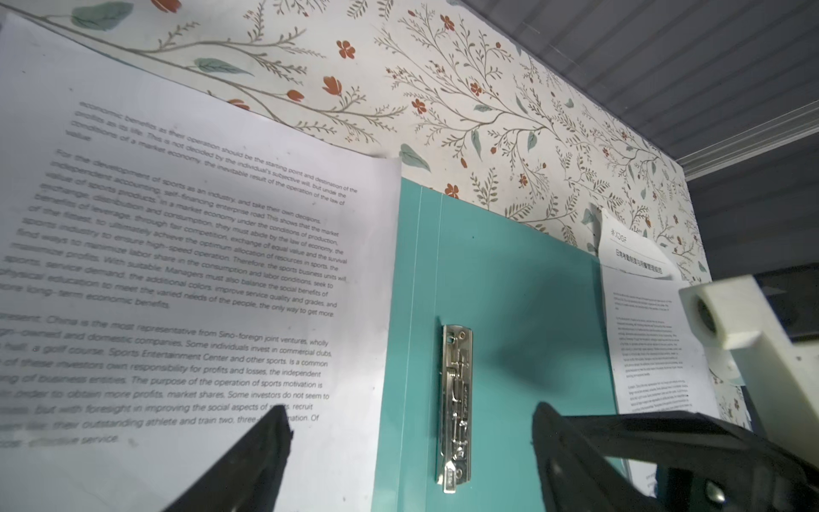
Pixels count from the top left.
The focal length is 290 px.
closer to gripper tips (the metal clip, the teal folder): metal clip
